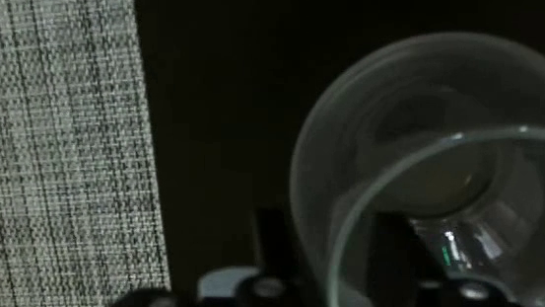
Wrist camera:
The estimated depth of the surface at (311, 35) from the camera is 0.25 metres.
The camera is separated from the surface at (260, 196) by 0.27 metres.
From where the picture was taken, the surface at (230, 228) is about 0.27 metres away.
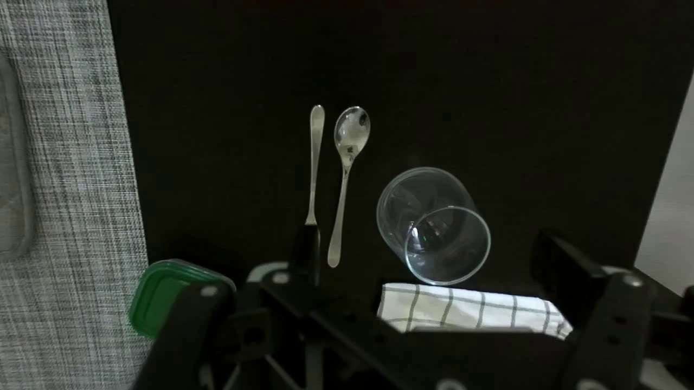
The estimated depth of the spoon at (347, 163) from the camera is 0.39 metres.
The camera is separated from the surface at (523, 323) by 0.47 metres.
From where the picture was taken, the surface at (248, 31) is about 0.35 metres away.
